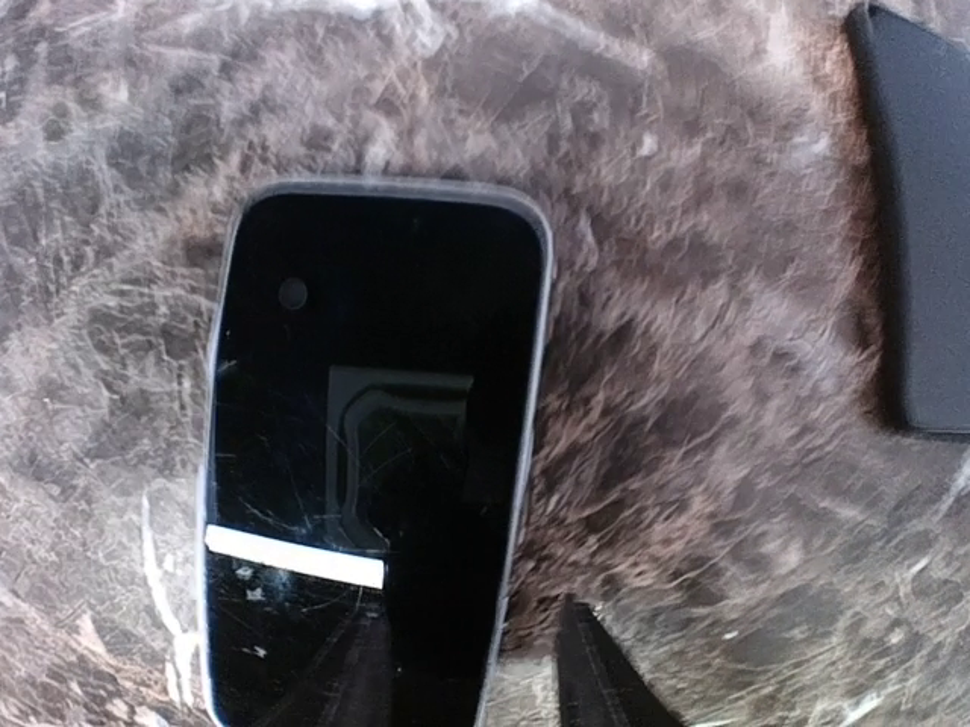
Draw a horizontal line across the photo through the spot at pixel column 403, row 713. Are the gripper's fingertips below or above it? Above.
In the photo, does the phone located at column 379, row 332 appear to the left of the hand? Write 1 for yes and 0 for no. 1
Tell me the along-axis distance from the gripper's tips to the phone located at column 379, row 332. Approx. 50 millimetres.
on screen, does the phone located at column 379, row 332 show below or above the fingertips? Above.
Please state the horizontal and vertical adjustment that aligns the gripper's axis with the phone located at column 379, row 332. Left: 22 millimetres / up: 42 millimetres.
